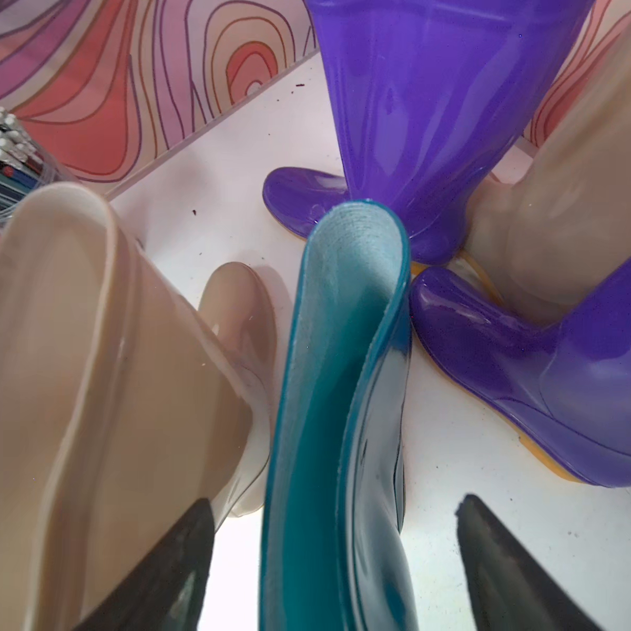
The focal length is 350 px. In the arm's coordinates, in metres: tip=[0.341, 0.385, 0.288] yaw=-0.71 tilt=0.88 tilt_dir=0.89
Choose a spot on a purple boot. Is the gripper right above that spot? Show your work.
Purple boot: at (438, 71)
Where the gripper would land: (341, 516)
Error right in the image ≈ 0.056 m
Error up in the image ≈ 0.218 m
Image right, in the arm's axes = (cos(yaw), sin(yaw)) = (cos(-0.71), sin(-0.71)) = (0.758, -0.652)
Image up, in the arm's axes = (-sin(yaw), cos(yaw)) = (0.652, 0.758)
Move = error right × image right + error up × image up = 0.056 × (0.758, -0.652) + 0.218 × (0.652, 0.758) = (0.185, 0.129) m
New position = tip + move = (0.341, 0.385) + (0.185, 0.129) = (0.526, 0.514) m
Length of the move = √(0.185² + 0.129²) = 0.226 m
Lined up (within 0.02 m)? 0.226 ≥ 0.02, so no
